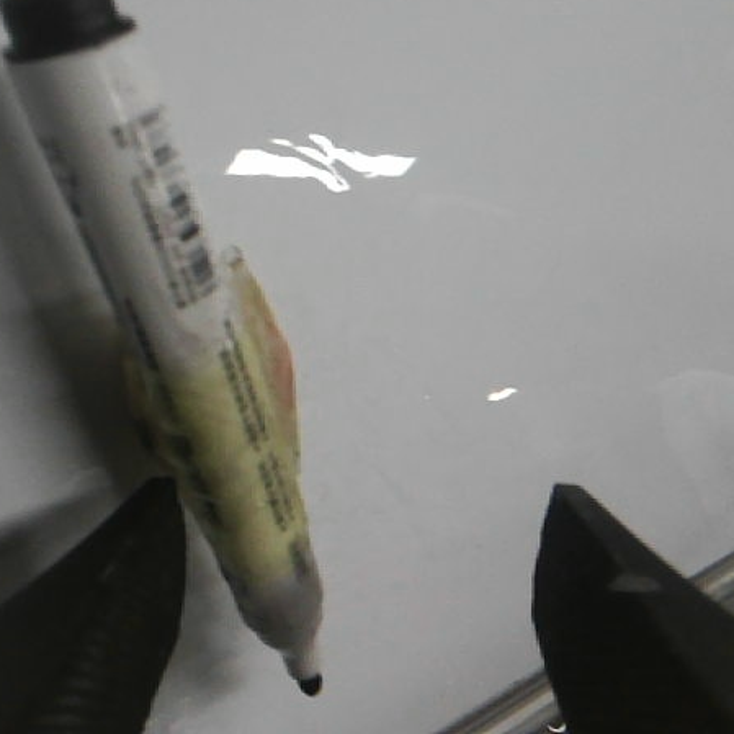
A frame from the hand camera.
> In the end effector's frame, what's the up/down move from the current aim to the marker located at column 205, row 358?
(A) up 2.6 cm (B) down 2.6 cm
A
> Along the tool's pointing axis, how far past the tip is the marker located at column 205, row 358?
0.5 cm
> How far should the hand move laterally to line up with the marker located at column 205, row 358?
(A) left 2.2 cm (B) right 2.2 cm
A
